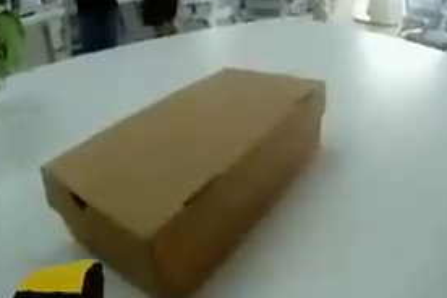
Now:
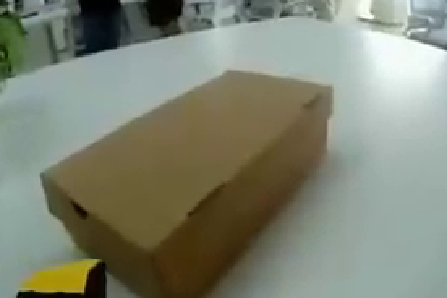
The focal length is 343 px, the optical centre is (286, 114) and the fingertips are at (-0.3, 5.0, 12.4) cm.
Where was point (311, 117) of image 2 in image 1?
[304, 112]
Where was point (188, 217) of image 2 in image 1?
[184, 207]
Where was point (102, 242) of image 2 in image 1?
[100, 233]
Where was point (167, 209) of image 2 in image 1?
[163, 199]
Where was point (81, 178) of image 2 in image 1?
[80, 171]
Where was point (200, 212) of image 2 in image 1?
[195, 202]
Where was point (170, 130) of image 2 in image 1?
[166, 125]
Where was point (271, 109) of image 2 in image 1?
[264, 104]
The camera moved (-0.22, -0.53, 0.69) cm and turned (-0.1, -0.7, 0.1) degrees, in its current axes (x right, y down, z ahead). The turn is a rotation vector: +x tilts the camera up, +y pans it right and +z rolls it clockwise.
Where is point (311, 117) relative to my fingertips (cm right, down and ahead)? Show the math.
In image 1: (304, 112)
Lens distortion: small
With the camera's turn undone = (304, 112) rotated by (0.1, 0.7, -0.1) degrees = (308, 111)
Shift in y = 111 - 117 = -6 px, too small to triangulate
Estimated depth ≈ 36.9 cm
Right of the camera = (x - centre x) * depth / focal length = (311 - 286) * 36.9 / 343 = 2.7 cm
Down from the camera = (y - centre y) * depth / focal length = (117 - 114) * 36.9 / 343 = 0.3 cm
From the fingertips = (right, down, depth) - fingertips = (2.7, 0.3, 36.9) - (-0.3, 5.0, 12.4) = (3.0, -4.7, 24.5) cm
Would the fingertips close on that exact spot? no
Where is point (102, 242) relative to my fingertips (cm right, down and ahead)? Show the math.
In image 1: (100, 233)
Lens distortion: too large to triangulate
Estimated depth ≈ 21.7 cm
Right of the camera ≈ -13.7 cm
Down from the camera ≈ 9.6 cm
From the fingertips = (right, down, depth) - fingertips = (-13.7, 9.6, 21.7) - (-0.3, 5.0, 12.4) = (-13.4, 4.6, 9.3) cm
Would the fingertips close on that exact spot? no
